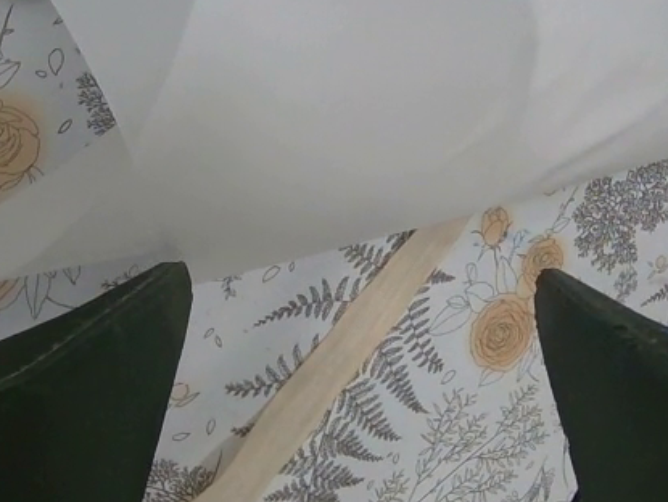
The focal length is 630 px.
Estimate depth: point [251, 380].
~27.0 cm
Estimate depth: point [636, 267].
~35.0 cm
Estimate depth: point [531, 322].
~32.6 cm
